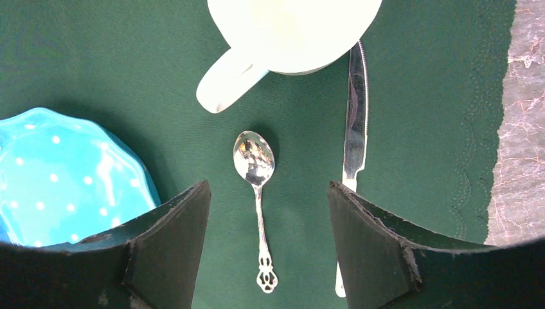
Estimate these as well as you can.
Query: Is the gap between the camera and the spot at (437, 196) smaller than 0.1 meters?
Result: nope
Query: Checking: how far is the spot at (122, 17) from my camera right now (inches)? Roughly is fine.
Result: 9 inches
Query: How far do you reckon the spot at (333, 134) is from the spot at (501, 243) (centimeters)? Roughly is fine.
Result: 18 centimeters
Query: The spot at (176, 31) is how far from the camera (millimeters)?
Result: 228 millimeters
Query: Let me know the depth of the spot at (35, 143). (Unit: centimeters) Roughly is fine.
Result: 26 centimeters
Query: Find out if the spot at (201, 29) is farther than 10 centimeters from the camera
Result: yep
